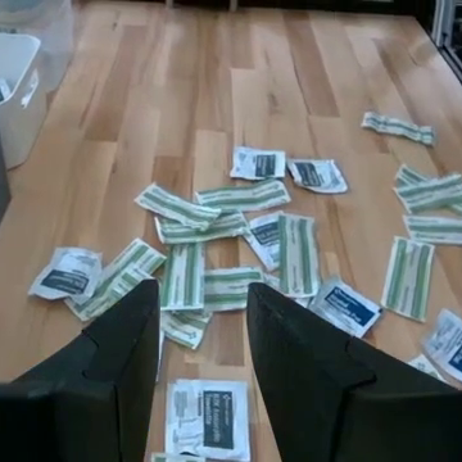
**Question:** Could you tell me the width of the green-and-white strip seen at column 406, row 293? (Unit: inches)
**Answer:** I'd put it at 1.4 inches.

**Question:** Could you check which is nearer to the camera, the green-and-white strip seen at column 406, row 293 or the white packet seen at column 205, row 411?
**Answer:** Should be the white packet.

